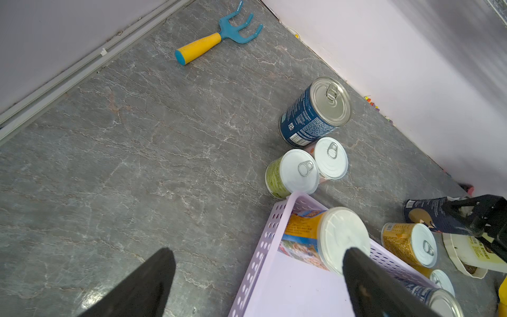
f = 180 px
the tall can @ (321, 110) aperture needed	76 mm.
